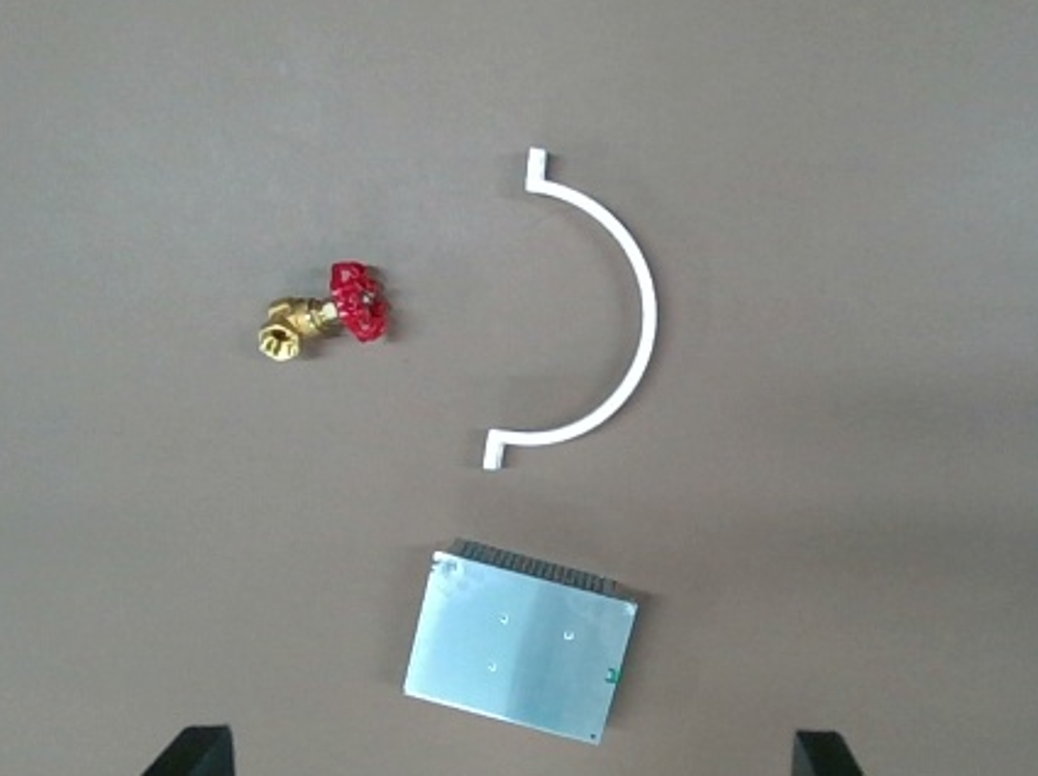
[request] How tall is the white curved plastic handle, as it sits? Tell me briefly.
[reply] The white curved plastic handle stands 2.5 centimeters high.
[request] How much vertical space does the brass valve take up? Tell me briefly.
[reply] The brass valve rises 4.4 centimeters from the work surface.
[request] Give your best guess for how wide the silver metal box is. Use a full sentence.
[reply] From the image, the width of the silver metal box is estimated at 12.9 centimeters.
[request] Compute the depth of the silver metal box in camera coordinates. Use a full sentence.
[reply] In camera coordinates, the silver metal box has a depth of 59.5 centimeters.
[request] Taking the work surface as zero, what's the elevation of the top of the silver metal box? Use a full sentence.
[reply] Measured up from the work surface, the highest point of the silver metal box is at 3.7 centimeters.
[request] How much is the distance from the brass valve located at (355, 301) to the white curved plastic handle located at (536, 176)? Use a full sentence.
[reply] Between the brass valve located at (355, 301) and the white curved plastic handle located at (536, 176), the distance is 13.2 centimeters.
